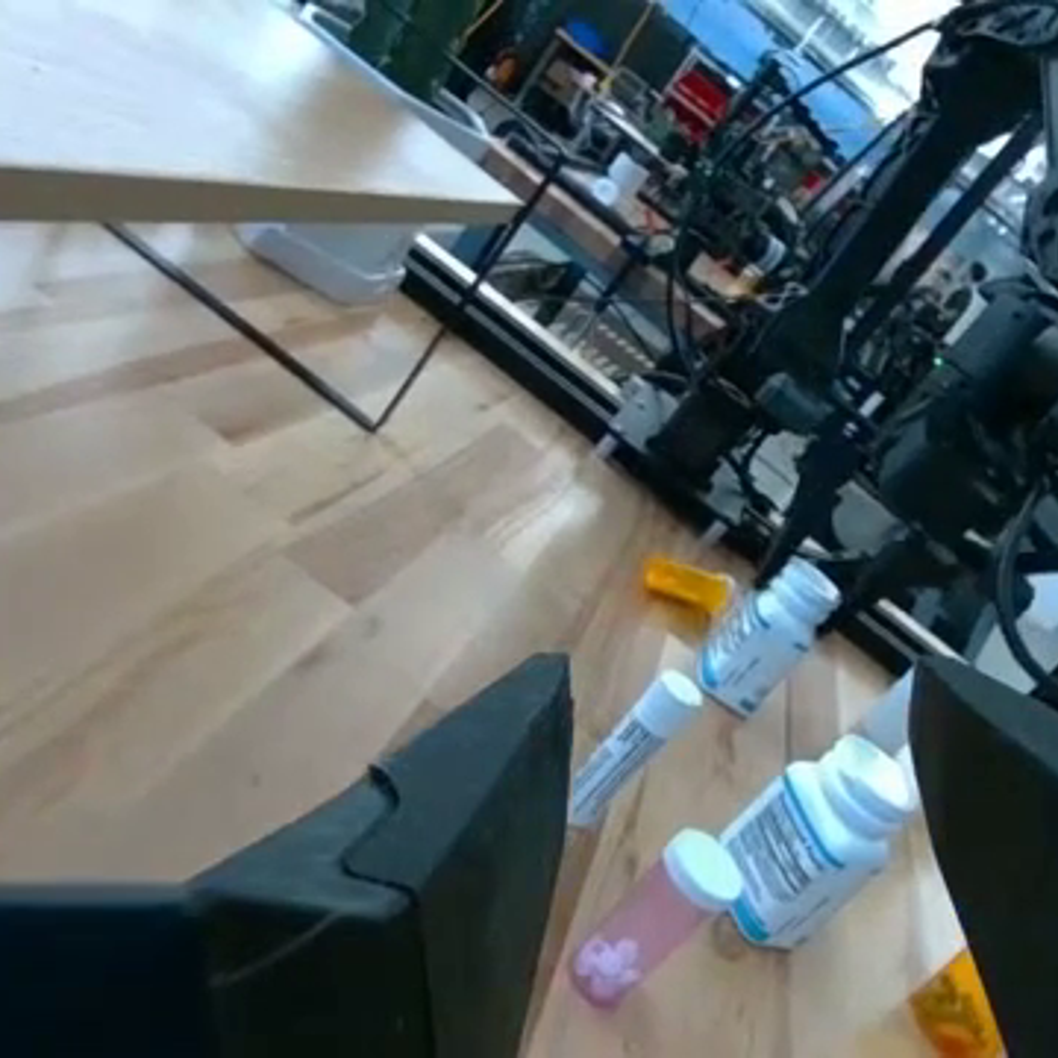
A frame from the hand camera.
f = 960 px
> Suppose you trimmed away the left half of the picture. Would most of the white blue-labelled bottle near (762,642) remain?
yes
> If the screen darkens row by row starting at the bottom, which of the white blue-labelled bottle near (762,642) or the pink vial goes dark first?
the pink vial
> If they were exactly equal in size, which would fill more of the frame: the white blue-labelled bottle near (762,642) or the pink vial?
the pink vial
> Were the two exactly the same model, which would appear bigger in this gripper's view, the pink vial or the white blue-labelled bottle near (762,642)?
the pink vial
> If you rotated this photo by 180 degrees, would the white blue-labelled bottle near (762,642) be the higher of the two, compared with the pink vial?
no
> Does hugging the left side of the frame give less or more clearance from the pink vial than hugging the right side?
more
